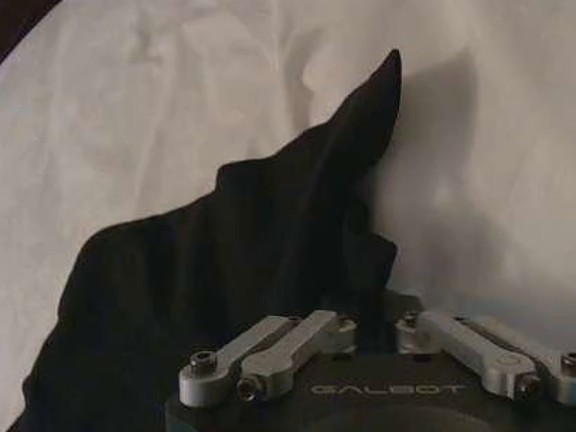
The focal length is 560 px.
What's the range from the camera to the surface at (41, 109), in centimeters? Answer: 82.4 centimeters.
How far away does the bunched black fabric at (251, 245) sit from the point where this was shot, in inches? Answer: 11.4 inches.
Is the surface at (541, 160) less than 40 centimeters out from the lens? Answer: Yes.
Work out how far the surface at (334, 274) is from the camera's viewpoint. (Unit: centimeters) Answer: 25.5 centimeters.
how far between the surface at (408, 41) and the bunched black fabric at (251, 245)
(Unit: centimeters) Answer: 13.5 centimeters.
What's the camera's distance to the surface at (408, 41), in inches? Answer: 11.2 inches.
